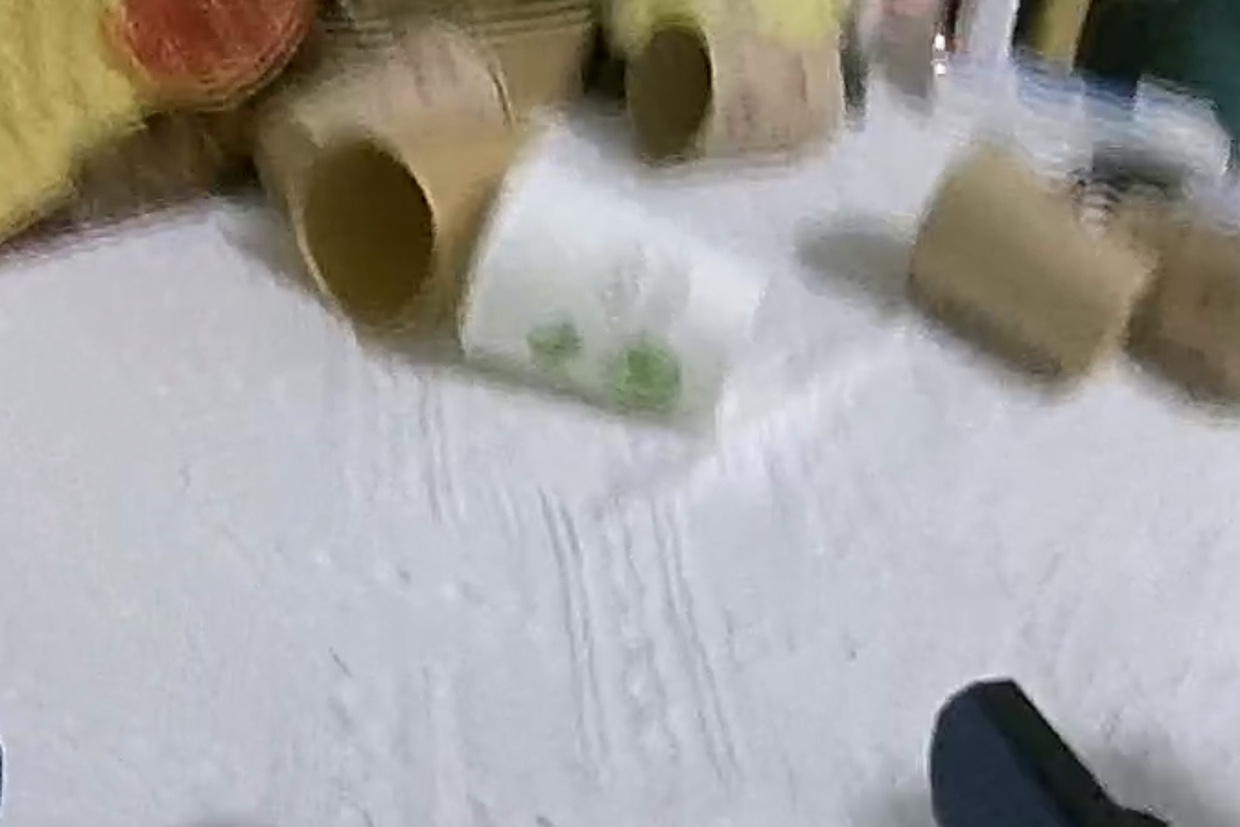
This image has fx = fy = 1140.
For horizontal centring in the image, the brown cup at (1010, 260) has to move to the left.
With the brown cup at (1010, 260) as the reference, the white paper cup at (601, 301) lies to the left in the picture.
